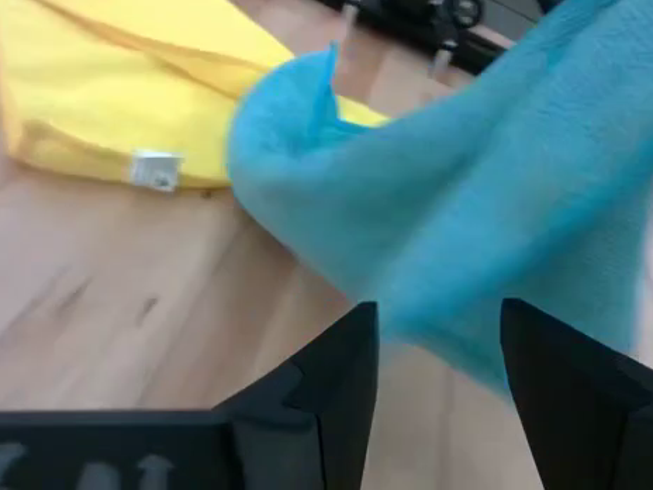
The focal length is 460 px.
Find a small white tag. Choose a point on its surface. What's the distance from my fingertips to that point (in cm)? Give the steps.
Where the fingertips would meet: pixel (437, 320), depth ≈ 11.0 cm
Small white tag: pixel (155, 165), depth ≈ 22.3 cm
Forward = object depth - fingertip depth = 22.3 - 11.0 = 11.3 cm
Right of the fingertips ≈ -12.8 cm
Down from the fingertips ≈ -5.6 cm
Distance = √(forward² + right² + down²) = √(11.3² + (-12.8)² + (-5.6)²) = 18.0 cm
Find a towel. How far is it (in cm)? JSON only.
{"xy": [127, 61], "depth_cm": 27.7}
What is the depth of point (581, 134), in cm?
11.0
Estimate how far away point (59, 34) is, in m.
0.27
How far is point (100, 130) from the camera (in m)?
0.23
